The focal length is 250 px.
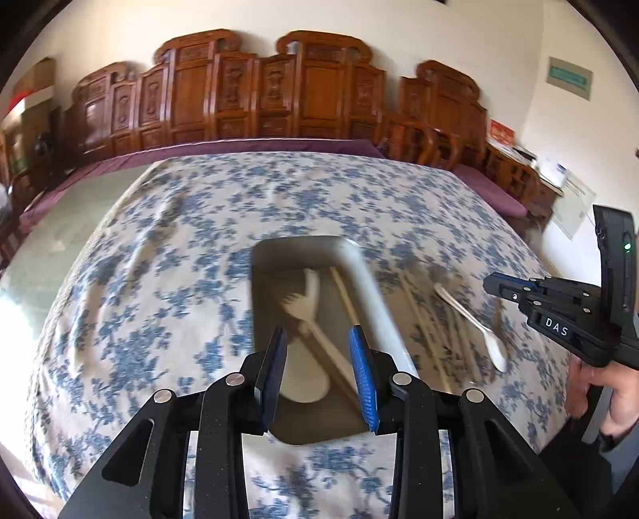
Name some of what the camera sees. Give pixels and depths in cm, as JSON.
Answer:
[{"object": "cream fork", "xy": [298, 308], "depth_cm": 24.3}, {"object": "chopstick", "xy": [346, 296], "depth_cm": 28.8}, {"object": "round-bowled spoon", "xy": [306, 385], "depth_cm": 19.2}, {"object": "grey tray", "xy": [372, 296], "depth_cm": 24.6}]

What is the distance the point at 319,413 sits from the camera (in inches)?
7.05

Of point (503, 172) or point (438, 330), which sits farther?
point (503, 172)

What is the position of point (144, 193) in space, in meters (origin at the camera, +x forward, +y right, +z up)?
(0.425, -0.389, 0.174)

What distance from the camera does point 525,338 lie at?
0.875 ft

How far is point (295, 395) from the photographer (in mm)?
183

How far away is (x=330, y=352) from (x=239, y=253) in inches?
7.38

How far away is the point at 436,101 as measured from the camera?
3.632ft

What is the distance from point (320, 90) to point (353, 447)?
1.406 meters

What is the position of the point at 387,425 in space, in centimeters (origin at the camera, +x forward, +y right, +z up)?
(6.1, 2.0, -4.6)

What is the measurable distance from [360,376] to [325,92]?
1378mm

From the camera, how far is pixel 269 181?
0.491 metres

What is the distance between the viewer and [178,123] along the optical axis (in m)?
0.991

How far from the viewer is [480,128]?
1.202 m

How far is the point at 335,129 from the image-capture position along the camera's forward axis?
116.7 centimetres

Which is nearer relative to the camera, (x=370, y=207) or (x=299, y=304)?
(x=299, y=304)

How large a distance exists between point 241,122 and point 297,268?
3.792 feet

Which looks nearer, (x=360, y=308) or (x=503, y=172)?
(x=360, y=308)
